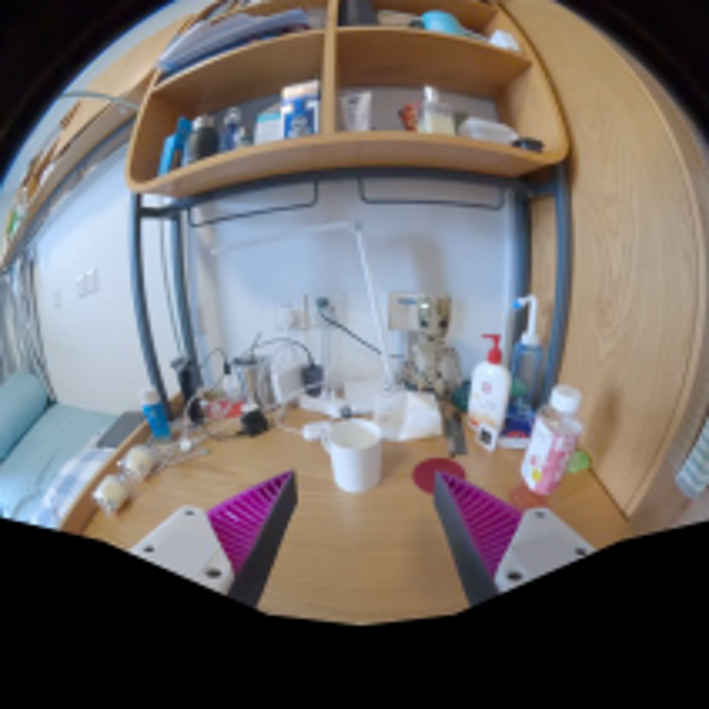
> Could you check if the white container at (413, 413) is closer to the camera than 120 cm? Write 1 for yes and 0 for no.
1
> Along the viewing direction, how far away is the worktop at (322, 556)? Give it in cm.
29.7 cm.
> Tell me how far into the scene the wooden shelf at (339, 162) sits, measured from the camera. Give it in cm.
43.1 cm.
> please estimate depth for the pump bottle at (493, 392)
Give it in cm.
47.4 cm.
> Along the viewing direction, how far away is the surface at (275, 198)? Give it in cm.
59.4 cm.
> What is the depth value of the white cup at (352, 453)? Give it in cm.
37.3 cm.
> If I drew a straight line from the worktop at (322, 556) to the white container at (413, 413), how long would it be? Give it in cm.
30.2 cm.
